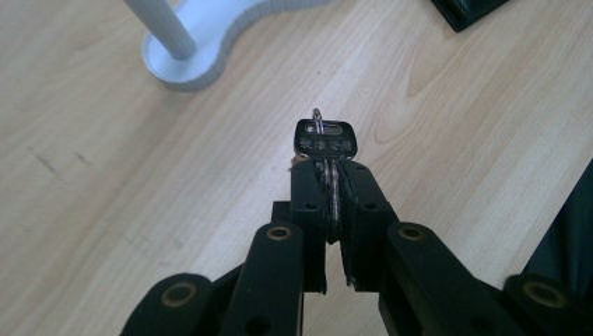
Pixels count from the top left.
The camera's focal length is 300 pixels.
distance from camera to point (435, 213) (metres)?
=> 0.209
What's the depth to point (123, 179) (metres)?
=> 0.221
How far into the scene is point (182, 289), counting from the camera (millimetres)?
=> 59
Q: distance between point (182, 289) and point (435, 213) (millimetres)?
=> 191
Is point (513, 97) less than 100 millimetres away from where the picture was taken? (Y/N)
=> N.
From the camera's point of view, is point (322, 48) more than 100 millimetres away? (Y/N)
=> Y.
